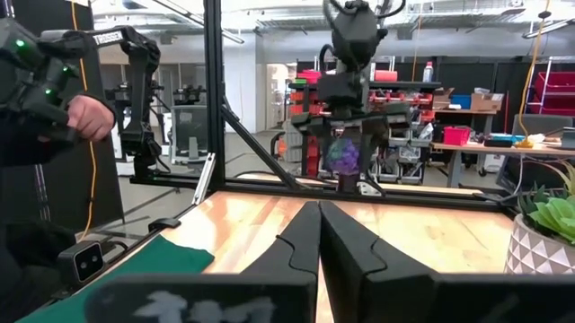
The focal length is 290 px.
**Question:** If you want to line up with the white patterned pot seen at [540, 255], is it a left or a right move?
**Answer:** Should be right.

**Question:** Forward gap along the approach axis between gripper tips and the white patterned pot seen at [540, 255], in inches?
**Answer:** Approximately 5.8 inches.

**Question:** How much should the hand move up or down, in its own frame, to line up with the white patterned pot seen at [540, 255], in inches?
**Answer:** It's 5.4 inches down in the gripper's frame.

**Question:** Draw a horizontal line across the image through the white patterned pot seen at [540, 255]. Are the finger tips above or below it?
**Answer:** The finger tips appear above the white patterned pot seen at [540, 255] in the image.

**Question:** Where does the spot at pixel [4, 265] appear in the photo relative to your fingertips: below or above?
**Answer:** In the photo, the spot at pixel [4, 265] is below the fingertips.

